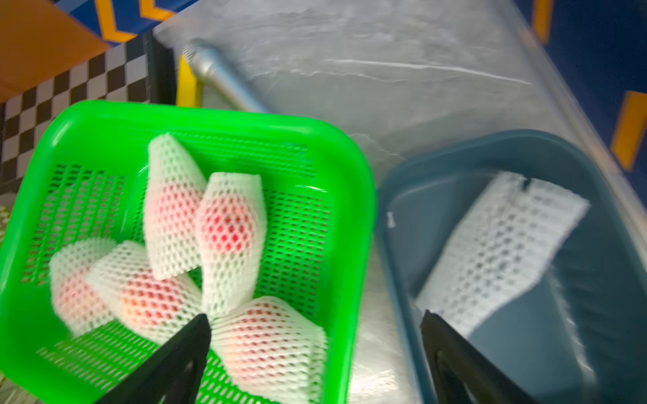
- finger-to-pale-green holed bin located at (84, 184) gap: 358 mm.
